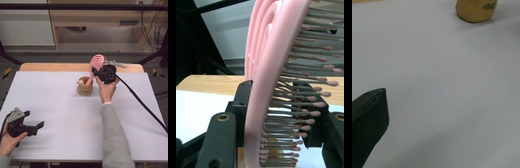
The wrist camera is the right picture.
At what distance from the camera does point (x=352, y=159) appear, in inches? 2.4 inches
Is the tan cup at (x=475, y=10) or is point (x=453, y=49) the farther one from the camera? the tan cup at (x=475, y=10)
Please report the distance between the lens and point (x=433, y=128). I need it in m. 0.150 metres
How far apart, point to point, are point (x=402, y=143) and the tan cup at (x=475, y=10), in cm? 26.9 centimetres
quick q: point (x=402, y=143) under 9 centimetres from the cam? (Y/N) N
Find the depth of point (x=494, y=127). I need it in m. 0.154 metres
